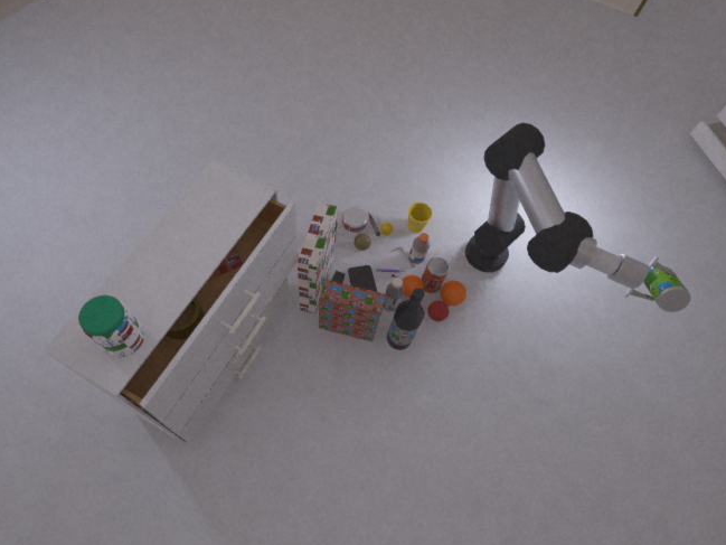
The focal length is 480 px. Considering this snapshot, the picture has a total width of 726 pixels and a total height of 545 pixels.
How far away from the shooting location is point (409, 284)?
1468 millimetres

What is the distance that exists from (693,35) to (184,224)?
249.0cm

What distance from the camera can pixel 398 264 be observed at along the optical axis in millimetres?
1574

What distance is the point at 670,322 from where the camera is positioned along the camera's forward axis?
5.120 feet

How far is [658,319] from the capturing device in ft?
5.126

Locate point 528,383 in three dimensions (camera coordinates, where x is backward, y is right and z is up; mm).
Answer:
(-1419, 480, -324)

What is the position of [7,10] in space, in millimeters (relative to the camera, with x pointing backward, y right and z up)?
(-2003, -1519, 1116)

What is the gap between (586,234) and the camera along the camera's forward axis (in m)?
1.167

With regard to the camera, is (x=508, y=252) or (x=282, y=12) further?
(x=282, y=12)

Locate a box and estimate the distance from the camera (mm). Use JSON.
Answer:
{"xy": [317, 256], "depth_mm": 1222}

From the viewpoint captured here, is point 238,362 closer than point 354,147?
Yes

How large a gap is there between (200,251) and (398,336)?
618mm

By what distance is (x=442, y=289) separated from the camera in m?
1.488

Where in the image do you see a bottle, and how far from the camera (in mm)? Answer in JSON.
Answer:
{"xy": [393, 294], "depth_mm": 1394}

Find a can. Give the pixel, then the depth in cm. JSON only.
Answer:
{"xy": [667, 290], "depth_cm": 113.4}

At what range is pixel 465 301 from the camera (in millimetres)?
1531

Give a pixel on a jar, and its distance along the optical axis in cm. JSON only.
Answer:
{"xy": [111, 326], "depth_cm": 74.8}

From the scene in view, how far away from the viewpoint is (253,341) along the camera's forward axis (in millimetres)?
1351

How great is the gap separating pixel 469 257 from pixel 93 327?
1.150m

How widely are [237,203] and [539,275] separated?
1.035 meters
